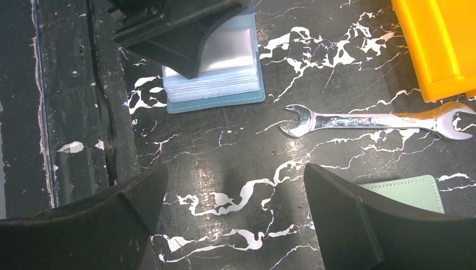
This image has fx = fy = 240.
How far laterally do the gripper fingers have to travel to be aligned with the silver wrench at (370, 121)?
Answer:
Right: 14.0 cm
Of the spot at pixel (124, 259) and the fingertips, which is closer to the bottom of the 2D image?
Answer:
The spot at pixel (124, 259)
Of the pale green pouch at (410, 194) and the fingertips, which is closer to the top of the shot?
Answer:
The fingertips
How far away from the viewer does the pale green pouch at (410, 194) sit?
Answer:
20.1 cm
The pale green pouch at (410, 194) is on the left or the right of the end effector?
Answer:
Right
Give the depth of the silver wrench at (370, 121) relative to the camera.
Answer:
23.9 cm
